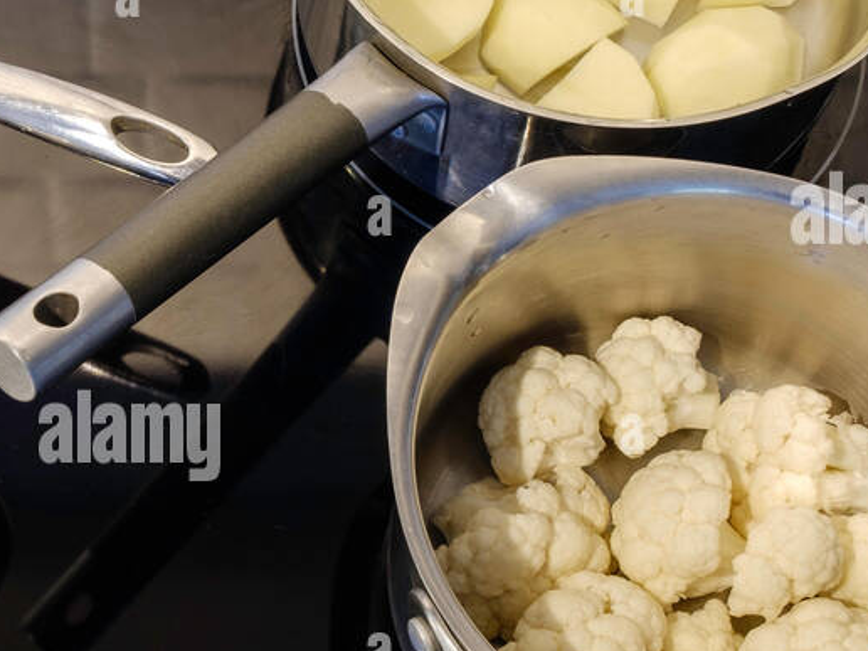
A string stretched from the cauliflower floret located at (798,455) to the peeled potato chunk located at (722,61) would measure 5.1 inches.
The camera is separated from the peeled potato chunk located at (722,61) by 31.3 inches.
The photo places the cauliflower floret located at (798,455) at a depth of 29.6 inches.
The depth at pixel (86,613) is 30.6 inches.
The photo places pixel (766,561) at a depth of 29.1 inches.
